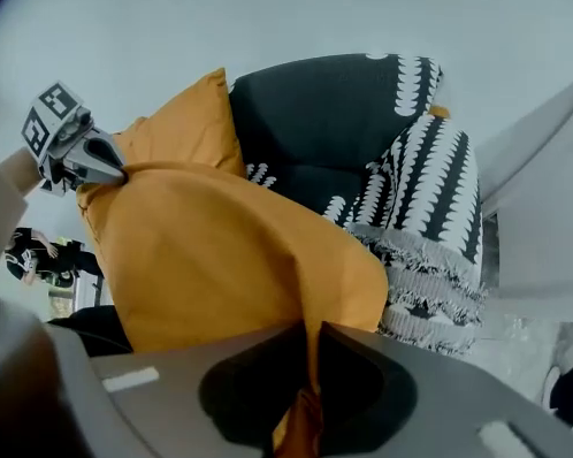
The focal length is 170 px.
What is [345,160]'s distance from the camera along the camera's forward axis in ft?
1.559

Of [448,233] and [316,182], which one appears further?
[316,182]

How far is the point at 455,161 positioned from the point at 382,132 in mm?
191

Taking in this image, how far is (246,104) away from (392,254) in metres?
0.549

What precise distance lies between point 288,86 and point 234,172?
0.891 feet

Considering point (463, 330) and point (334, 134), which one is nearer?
point (463, 330)

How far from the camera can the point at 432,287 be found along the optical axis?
174mm

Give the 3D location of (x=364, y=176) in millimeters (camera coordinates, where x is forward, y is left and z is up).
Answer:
(473, -227, 160)

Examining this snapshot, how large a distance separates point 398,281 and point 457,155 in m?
0.249

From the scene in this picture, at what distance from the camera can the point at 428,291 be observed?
176 millimetres

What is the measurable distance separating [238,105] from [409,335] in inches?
26.63

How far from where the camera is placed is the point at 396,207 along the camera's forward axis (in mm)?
288

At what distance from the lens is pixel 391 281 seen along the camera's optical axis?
0.759 ft

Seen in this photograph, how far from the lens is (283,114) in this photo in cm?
44.4

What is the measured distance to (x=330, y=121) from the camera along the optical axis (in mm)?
398

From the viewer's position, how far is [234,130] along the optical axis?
18.54 inches

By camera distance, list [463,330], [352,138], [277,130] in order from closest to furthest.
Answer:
[463,330]
[352,138]
[277,130]

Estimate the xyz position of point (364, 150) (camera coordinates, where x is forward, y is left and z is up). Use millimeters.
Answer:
(415, -202, 216)

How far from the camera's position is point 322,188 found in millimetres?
509

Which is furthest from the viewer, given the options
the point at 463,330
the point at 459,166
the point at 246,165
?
the point at 246,165

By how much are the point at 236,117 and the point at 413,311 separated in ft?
2.182

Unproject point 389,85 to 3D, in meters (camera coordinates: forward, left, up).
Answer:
(0.262, -0.198, 0.303)

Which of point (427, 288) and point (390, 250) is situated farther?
point (390, 250)
